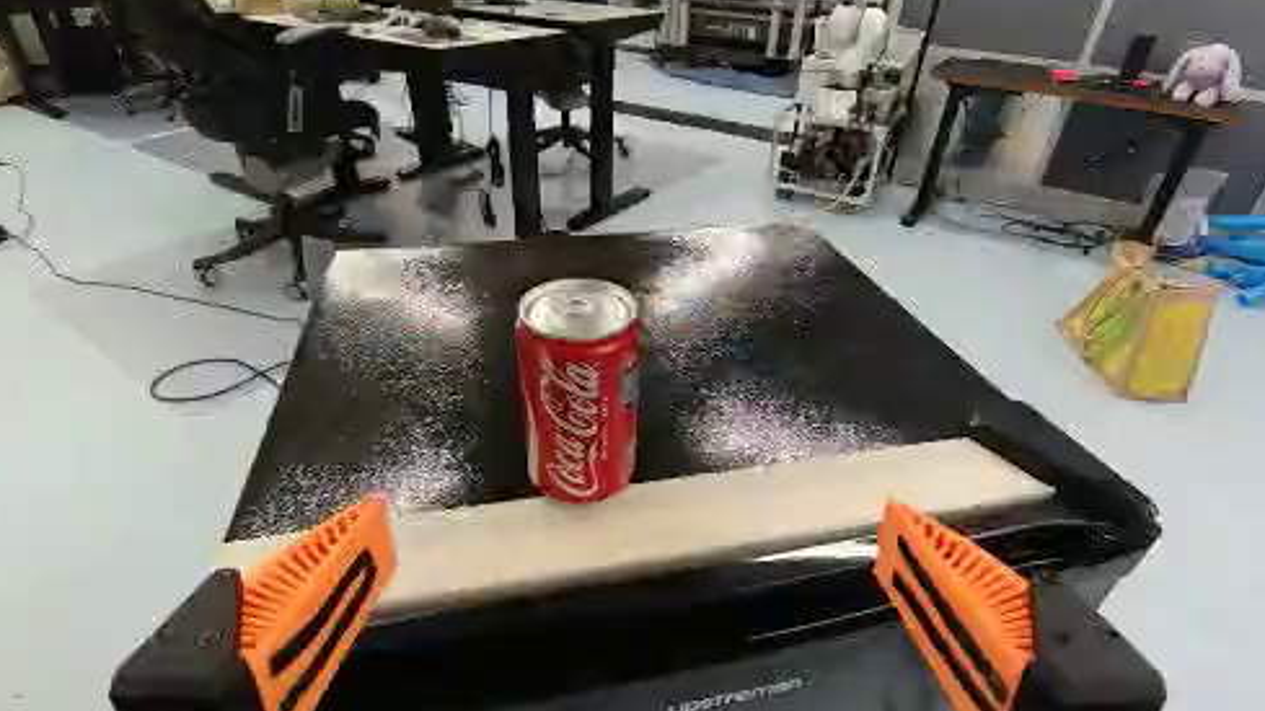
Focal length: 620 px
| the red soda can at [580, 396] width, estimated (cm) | 5 |
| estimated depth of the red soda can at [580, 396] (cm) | 28 |
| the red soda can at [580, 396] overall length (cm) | 11 |
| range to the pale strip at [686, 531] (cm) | 31 |
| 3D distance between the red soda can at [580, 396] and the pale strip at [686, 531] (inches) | 4 |
